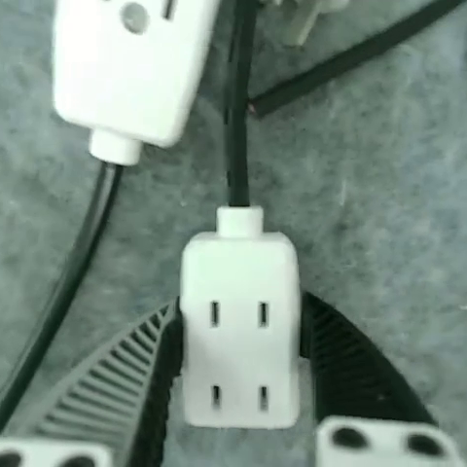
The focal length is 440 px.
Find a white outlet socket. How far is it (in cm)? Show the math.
Pixel: (238, 366)
Opposite edges: (240, 207), (240, 427)
Span in pixels = 427 - 207 = 220 px
Actual span ≈ 5.5 cm
Distance from the camera = focal length × actual span / span in pixels = 440 × 5.5 / 220 = 11.0 cm
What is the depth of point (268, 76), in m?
0.12
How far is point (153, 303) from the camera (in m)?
0.13
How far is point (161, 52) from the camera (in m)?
0.09
